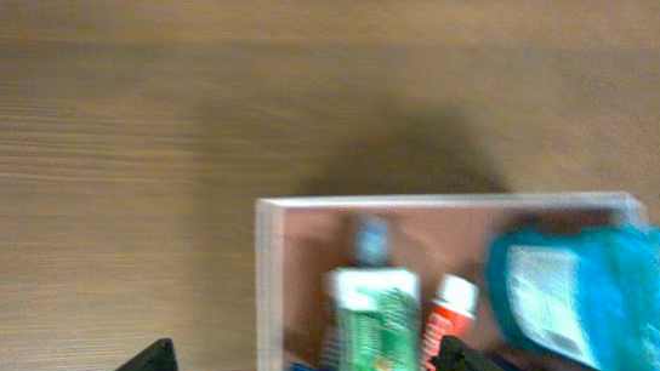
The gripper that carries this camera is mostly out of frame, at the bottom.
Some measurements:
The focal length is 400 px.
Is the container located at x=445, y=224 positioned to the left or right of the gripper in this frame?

right

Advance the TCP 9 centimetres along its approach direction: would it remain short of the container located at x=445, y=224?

yes

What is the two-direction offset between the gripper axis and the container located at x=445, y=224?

10.1 centimetres to the right; 6.0 centimetres down

